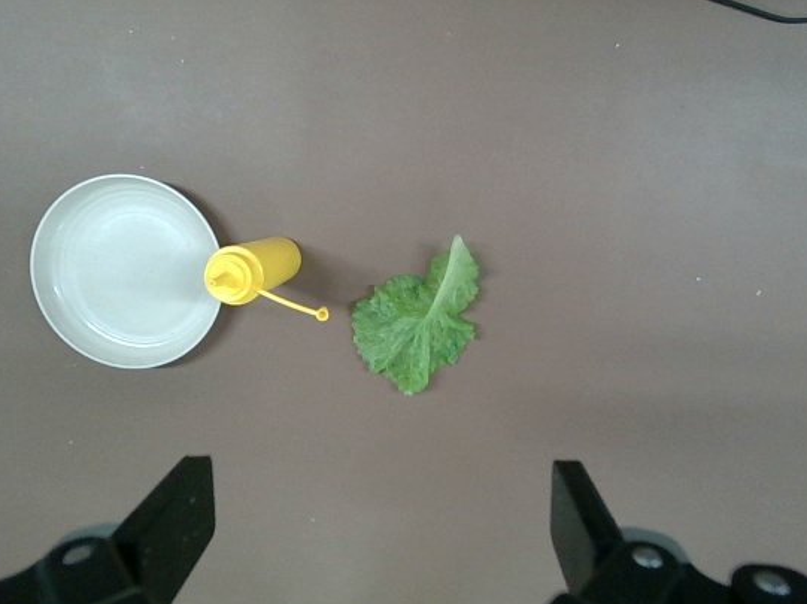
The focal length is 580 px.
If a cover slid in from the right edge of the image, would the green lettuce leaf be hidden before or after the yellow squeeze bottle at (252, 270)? before
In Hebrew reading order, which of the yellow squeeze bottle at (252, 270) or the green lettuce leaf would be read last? the yellow squeeze bottle
